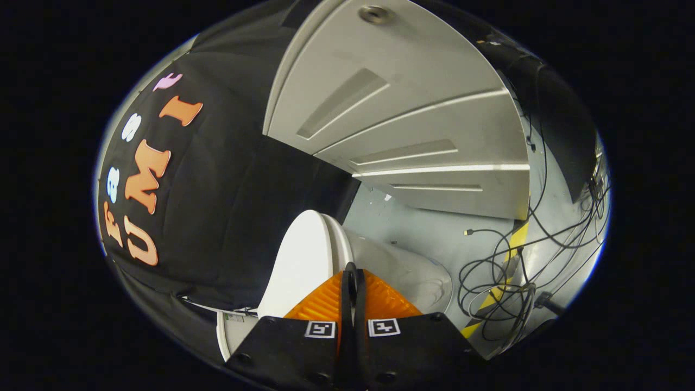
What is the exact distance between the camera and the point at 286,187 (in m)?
1.031

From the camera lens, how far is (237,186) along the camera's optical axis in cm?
85.2

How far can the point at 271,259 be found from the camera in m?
1.175

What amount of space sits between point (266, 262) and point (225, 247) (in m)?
0.356

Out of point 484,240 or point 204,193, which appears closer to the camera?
point 484,240

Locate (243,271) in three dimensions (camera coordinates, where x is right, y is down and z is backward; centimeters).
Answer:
(-82.5, 59.4, -106.7)

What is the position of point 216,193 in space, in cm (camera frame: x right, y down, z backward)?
(-76.8, -6.2, -78.8)

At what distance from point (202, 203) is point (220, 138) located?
0.435 meters

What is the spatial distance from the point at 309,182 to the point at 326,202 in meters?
0.222

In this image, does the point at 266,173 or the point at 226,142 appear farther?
the point at 266,173

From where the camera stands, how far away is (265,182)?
3.091 ft

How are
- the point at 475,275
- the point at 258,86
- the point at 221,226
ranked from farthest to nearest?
the point at 221,226, the point at 258,86, the point at 475,275

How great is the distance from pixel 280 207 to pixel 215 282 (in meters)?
0.942

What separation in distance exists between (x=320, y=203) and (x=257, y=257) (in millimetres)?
655

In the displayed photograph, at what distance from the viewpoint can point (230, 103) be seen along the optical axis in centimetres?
64.5

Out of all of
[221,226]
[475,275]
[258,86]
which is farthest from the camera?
[221,226]

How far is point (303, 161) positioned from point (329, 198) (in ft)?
1.164

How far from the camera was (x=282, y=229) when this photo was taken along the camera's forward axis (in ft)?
3.665

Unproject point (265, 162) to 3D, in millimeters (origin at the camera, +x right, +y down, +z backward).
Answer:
(-492, -263, -900)

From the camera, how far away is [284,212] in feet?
3.548

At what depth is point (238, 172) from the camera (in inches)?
32.73

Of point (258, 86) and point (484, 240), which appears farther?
point (258, 86)

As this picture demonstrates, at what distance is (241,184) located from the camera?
86.1 centimetres
